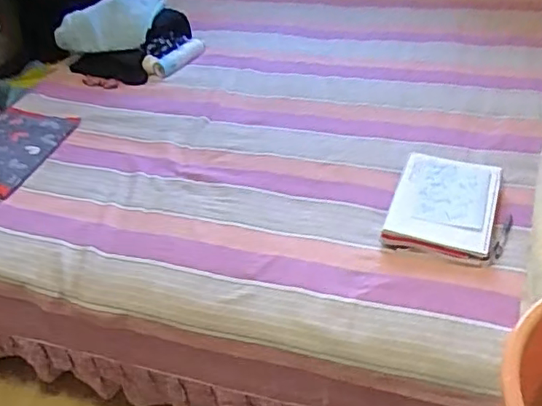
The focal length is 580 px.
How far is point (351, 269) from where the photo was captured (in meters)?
1.227

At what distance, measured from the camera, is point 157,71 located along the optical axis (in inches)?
78.73

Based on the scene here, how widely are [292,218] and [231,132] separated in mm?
401

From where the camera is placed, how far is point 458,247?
1.212 metres

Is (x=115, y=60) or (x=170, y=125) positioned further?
(x=115, y=60)

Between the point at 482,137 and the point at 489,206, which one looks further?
the point at 482,137

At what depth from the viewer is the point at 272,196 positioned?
1.434 metres

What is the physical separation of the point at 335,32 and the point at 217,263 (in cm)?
133.3

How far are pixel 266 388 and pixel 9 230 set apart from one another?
0.744 metres

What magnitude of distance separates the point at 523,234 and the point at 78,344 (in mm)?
1057

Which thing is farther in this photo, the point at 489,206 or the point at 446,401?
the point at 489,206

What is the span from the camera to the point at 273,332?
1159 millimetres

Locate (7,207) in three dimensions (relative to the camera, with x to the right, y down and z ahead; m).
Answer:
(-0.694, 0.012, 1.512)

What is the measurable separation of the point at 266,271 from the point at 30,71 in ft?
5.864

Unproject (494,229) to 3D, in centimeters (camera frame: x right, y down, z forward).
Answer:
(47.2, 5.6, 122.9)

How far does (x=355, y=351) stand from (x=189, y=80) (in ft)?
3.919

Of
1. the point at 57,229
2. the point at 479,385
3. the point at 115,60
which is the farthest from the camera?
the point at 115,60

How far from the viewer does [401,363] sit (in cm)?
107.7

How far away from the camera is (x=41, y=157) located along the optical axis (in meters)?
1.707

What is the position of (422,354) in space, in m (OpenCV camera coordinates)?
(0.280, 0.281, 1.074)

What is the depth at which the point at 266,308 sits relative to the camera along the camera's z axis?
1185mm

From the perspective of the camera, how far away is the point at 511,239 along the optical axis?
4.091 feet

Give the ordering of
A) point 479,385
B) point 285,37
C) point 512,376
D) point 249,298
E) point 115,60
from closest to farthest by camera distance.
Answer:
1. point 512,376
2. point 479,385
3. point 249,298
4. point 115,60
5. point 285,37
